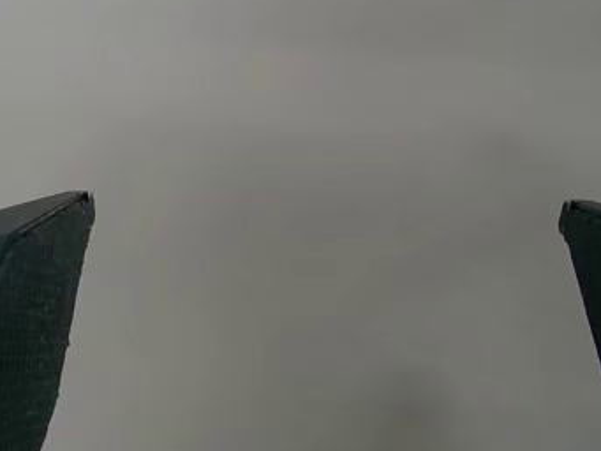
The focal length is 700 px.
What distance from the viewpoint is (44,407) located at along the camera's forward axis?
79mm

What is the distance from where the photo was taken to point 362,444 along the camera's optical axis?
0.11 metres

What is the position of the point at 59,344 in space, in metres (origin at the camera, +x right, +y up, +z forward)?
(-0.029, -0.014, 0.084)

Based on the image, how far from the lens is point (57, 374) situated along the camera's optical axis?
8.3 centimetres

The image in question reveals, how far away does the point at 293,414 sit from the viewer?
111 mm

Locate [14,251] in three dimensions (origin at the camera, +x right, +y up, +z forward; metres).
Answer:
(-0.030, -0.003, 0.073)

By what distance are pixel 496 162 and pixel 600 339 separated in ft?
0.18

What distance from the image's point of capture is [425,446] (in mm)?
108

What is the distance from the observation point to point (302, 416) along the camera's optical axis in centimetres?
11.1

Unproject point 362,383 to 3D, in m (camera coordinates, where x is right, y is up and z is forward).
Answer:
(0.010, -0.025, 0.114)

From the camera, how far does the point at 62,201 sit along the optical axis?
9.0cm

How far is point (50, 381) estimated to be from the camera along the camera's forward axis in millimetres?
80

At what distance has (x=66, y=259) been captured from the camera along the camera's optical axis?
3.47 inches

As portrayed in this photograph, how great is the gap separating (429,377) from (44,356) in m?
0.06
